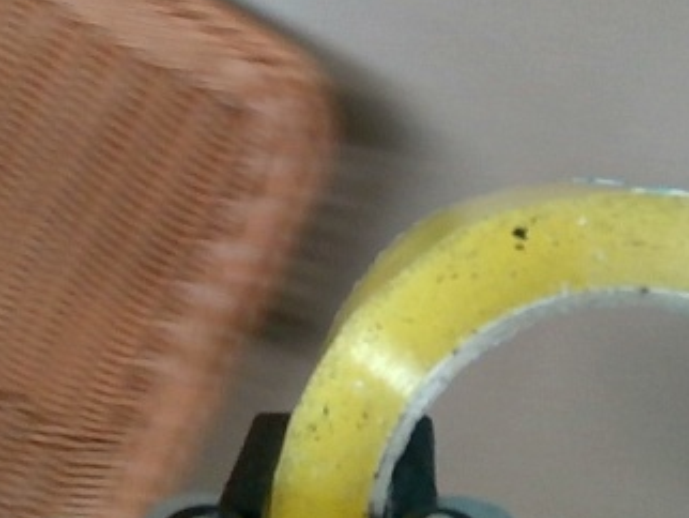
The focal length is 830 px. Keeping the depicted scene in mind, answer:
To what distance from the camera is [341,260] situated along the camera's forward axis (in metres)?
0.358

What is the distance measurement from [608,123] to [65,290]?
0.250 m

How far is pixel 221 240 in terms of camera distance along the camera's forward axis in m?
0.363

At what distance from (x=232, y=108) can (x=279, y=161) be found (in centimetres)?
7.3

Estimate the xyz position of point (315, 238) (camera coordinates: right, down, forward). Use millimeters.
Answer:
(-12, -9, 360)

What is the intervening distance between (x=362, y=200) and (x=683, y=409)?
159mm

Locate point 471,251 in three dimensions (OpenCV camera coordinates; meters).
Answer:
(0.020, -0.001, 0.127)

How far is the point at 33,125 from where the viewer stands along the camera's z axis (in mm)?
376

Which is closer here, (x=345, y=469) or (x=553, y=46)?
(x=345, y=469)

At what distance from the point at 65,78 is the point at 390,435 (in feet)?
0.957

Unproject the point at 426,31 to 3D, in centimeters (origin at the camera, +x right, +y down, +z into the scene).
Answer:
(3.4, -9.5, 33.6)

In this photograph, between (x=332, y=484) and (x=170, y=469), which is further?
(x=170, y=469)

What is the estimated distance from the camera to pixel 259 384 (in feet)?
1.236

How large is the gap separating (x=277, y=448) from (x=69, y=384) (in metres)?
0.270

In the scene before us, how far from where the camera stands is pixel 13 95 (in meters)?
0.375

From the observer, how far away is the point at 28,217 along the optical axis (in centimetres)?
38.4

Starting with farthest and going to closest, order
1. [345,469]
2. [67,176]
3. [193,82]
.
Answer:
1. [67,176]
2. [193,82]
3. [345,469]

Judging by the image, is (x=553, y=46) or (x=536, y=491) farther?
(x=536, y=491)

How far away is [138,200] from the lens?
370 millimetres

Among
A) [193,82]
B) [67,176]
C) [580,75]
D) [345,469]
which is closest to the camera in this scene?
[345,469]

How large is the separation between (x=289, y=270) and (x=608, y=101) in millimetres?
152

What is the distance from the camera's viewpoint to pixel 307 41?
0.347 m

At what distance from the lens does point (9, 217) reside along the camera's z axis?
0.387 meters
